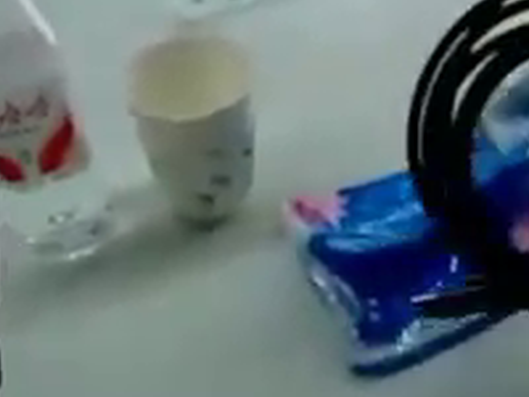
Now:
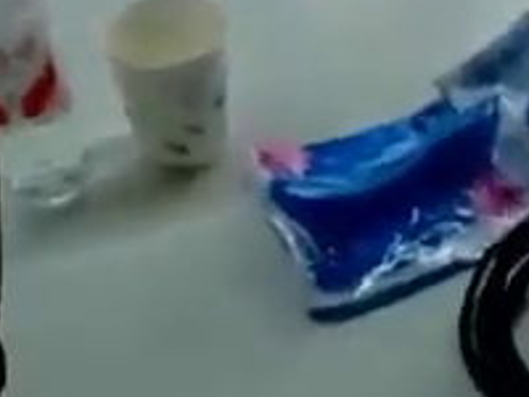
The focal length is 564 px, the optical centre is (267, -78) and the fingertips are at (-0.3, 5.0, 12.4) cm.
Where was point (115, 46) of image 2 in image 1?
[135, 95]
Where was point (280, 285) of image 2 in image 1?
[319, 340]
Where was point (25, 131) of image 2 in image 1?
[42, 186]
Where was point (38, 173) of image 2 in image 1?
[57, 227]
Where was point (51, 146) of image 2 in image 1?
[70, 199]
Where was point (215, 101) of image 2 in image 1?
[244, 151]
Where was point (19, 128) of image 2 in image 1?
[36, 184]
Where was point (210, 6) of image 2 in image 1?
[234, 48]
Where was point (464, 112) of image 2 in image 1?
[507, 152]
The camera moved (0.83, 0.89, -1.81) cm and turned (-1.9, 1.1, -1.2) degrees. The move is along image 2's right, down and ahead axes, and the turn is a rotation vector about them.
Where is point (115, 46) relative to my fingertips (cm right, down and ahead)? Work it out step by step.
Match in image 1: (135, 95)
Lens distortion: too large to triangulate
Depth by eye ≈ 28.0 cm
Right of the camera ≈ -7.9 cm
Down from the camera ≈ 6.4 cm
Offset = (right, down, depth) − fingertips = (-7.9, 6.4, 28.0) − (-0.3, 5.0, 12.4) = (-7.6, 1.4, 15.6) cm
Between the fingers? no
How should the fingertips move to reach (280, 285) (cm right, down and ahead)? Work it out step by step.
Match in image 1: (319, 340)
Lens distortion: too large to triangulate
Depth by eye ≈ 21.5 cm
Right of the camera ≈ 0.6 cm
Down from the camera ≈ 16.3 cm
Offset = (right, down, depth) − fingertips = (0.6, 16.3, 21.5) − (-0.3, 5.0, 12.4) = (0.9, 11.3, 9.1) cm
Between the fingers? no
